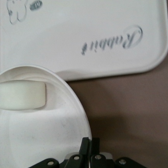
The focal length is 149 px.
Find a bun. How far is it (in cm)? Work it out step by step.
Position in the image: (20, 95)
Edge pixels: (21, 80), (21, 109)
Apparent size = 109 - 80 = 29 px
Real size ≈ 3.7 cm
Distance = focal length × real size / apparent size = 149 × 3.7 / 29 = 19.0 cm
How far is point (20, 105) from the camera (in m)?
0.18
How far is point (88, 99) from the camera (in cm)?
20.9
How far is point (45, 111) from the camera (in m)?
0.20
